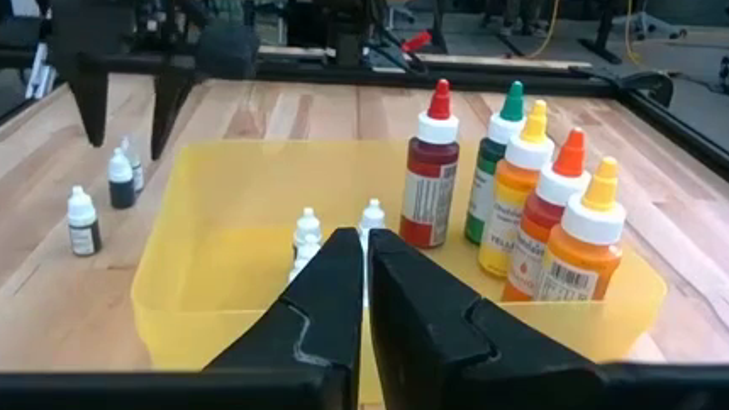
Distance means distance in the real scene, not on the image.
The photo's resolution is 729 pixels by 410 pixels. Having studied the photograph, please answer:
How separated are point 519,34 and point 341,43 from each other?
174.94 inches

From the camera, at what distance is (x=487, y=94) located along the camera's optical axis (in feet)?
2.46

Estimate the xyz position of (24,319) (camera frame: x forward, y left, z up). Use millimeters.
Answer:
(309, 197, -67)

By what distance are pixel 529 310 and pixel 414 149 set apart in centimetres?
15.1

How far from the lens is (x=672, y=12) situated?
15.994ft

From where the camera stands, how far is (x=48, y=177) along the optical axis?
454mm

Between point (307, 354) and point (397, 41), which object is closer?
point (307, 354)

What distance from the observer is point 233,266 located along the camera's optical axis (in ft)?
1.22

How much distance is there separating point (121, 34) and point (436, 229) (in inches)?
9.94

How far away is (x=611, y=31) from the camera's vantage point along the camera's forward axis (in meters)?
5.02

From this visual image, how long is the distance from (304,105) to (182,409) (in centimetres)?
63.9

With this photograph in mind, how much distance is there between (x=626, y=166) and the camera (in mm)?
568

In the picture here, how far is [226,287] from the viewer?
352mm

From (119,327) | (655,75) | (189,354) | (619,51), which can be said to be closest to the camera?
(189,354)

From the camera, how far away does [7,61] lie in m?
0.71

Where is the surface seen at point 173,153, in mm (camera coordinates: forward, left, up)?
(515, 184, 50)

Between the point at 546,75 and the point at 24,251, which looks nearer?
the point at 24,251

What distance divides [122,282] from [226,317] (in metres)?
0.15

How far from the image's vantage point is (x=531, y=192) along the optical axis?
324 mm

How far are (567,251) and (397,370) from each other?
21.6 centimetres

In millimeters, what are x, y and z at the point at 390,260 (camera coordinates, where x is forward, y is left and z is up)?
(93, -4, -9)

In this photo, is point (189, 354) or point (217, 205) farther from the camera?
point (217, 205)

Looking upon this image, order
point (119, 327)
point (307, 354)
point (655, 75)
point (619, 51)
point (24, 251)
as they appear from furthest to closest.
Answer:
1. point (619, 51)
2. point (655, 75)
3. point (24, 251)
4. point (119, 327)
5. point (307, 354)
